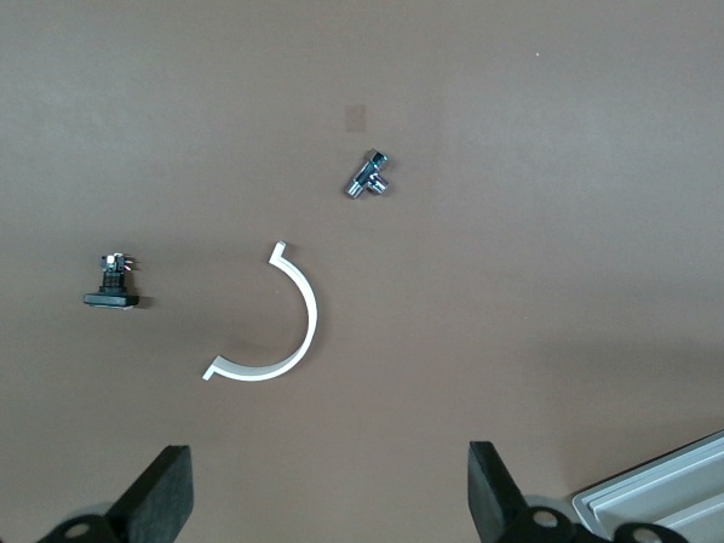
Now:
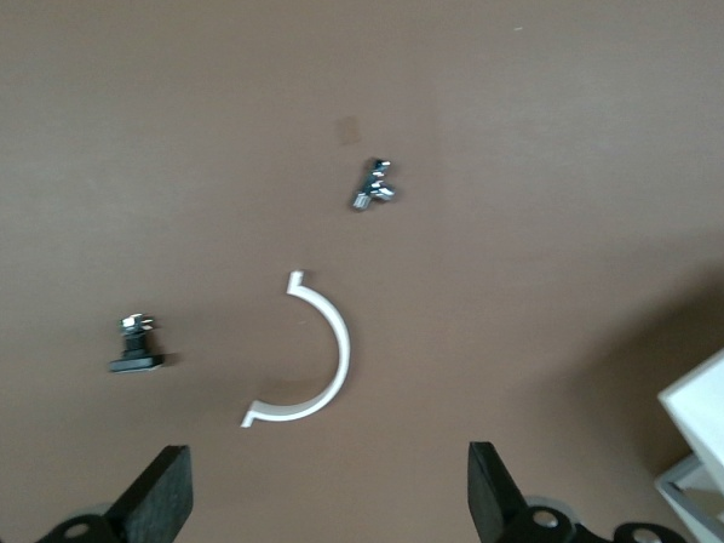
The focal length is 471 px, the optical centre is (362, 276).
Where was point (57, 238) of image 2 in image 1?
[54, 164]
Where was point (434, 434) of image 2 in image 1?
[379, 419]
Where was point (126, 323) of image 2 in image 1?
[108, 259]
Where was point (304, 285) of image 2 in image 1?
[285, 257]
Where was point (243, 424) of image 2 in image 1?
[203, 376]
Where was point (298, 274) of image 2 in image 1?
[281, 246]
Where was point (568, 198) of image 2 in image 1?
[550, 225]
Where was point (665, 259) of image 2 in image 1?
[626, 301]
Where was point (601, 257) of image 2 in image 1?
[568, 287]
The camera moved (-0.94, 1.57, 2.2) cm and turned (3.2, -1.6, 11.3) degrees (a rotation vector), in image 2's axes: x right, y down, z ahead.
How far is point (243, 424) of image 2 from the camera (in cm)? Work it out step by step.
Same point in image 1: (203, 376)
Lens distortion: small
With the camera's turn undone = (203, 376) rotated by (-3.2, 1.6, -11.3) degrees = (240, 431)
Shift in y = 431 - 424 = 7 px, too small to triangulate
Depth ≈ 55.9 cm
